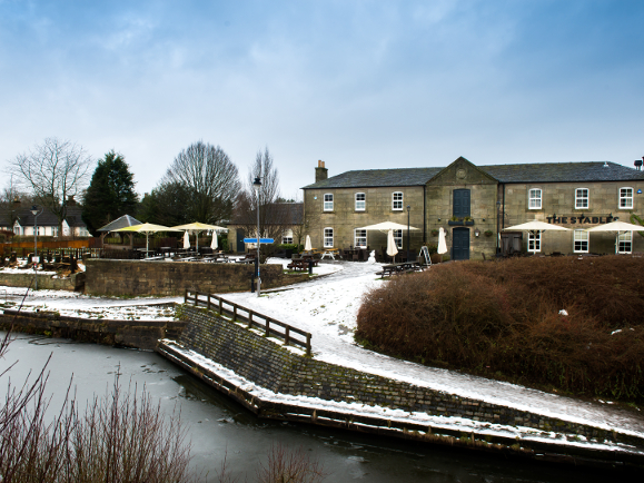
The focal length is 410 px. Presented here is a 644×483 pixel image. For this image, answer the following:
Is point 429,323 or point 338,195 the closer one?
point 429,323

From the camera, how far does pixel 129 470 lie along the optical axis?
4584mm

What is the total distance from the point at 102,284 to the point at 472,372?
19.8 metres

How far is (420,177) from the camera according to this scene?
27.3 meters

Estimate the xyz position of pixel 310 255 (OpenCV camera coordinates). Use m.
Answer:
(-0.64, 0.82, 24.14)

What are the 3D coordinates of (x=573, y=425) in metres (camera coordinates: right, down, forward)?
(4.86, 3.56, 7.88)

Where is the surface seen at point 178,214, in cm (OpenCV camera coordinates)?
(-1310, -249, 3780)

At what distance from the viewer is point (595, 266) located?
512 inches

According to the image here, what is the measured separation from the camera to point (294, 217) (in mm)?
32130

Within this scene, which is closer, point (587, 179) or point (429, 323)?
point (429, 323)

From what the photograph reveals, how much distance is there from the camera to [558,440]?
773cm

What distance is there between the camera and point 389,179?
90.7 ft

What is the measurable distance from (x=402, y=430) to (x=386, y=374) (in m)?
1.36

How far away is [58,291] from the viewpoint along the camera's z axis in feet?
77.1

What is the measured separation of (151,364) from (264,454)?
24.2ft

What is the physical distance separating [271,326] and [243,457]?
5479mm

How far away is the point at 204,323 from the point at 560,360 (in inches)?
442

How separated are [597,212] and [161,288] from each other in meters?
24.8

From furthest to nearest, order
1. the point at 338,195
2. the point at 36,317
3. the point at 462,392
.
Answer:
1. the point at 338,195
2. the point at 36,317
3. the point at 462,392

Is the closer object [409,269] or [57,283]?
[409,269]

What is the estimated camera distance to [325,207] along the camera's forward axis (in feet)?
92.8

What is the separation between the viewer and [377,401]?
9341 mm

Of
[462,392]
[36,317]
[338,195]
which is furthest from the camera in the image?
[338,195]
